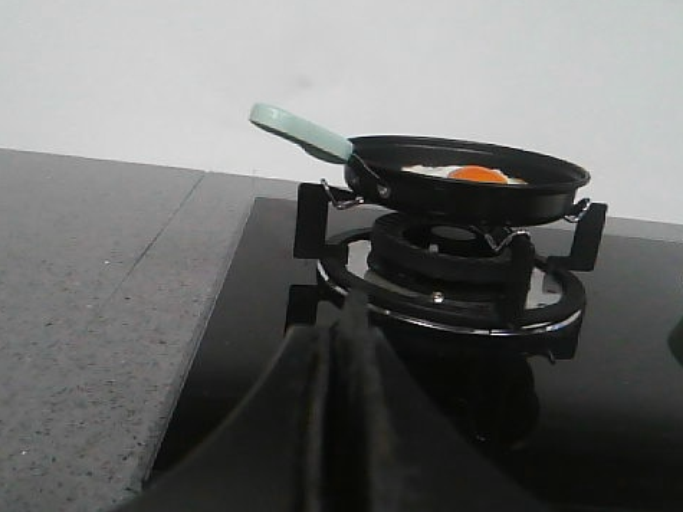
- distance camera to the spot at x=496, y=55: 69.9 cm
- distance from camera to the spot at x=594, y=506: 27.7 cm
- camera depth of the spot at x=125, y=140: 72.5 cm
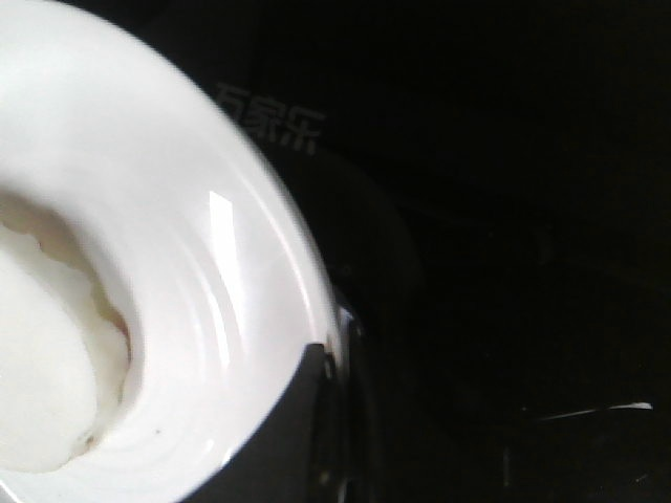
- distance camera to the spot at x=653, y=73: 15.5 cm
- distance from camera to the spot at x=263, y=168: 11.4 cm
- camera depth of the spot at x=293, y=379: 9.2 cm
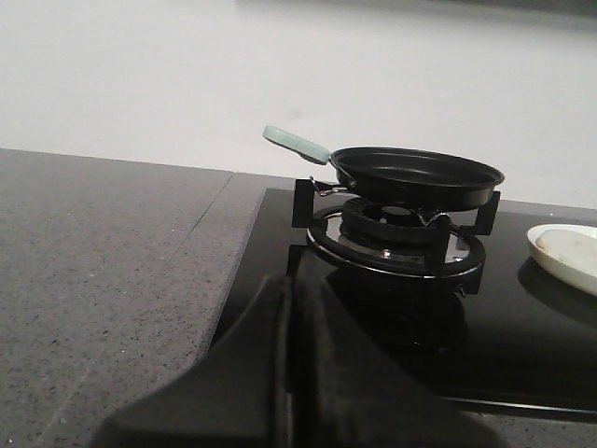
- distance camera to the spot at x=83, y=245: 41.5 cm
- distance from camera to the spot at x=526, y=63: 68.5 cm
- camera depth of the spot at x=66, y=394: 23.6 cm
